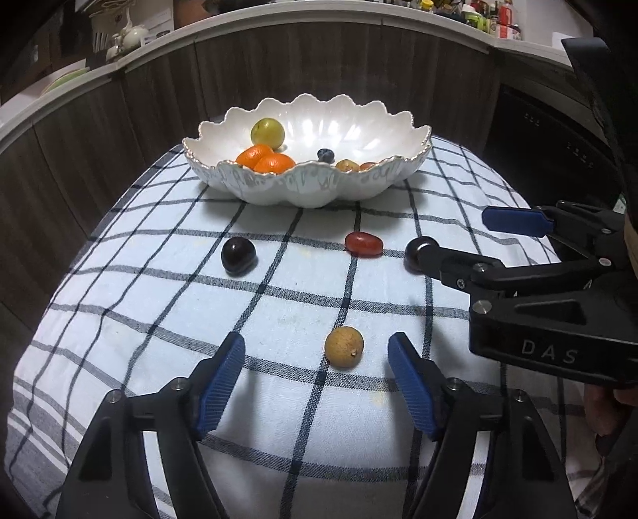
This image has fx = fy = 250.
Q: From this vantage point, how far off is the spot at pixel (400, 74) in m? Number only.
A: 0.530
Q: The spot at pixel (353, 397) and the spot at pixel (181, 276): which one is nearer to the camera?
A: spot at pixel (353, 397)
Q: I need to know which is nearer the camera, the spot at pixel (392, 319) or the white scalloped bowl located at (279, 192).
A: spot at pixel (392, 319)
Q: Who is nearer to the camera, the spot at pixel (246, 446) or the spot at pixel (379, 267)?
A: spot at pixel (246, 446)
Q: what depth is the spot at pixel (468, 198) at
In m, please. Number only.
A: 0.243
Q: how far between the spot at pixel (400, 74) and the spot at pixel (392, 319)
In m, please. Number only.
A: 0.761
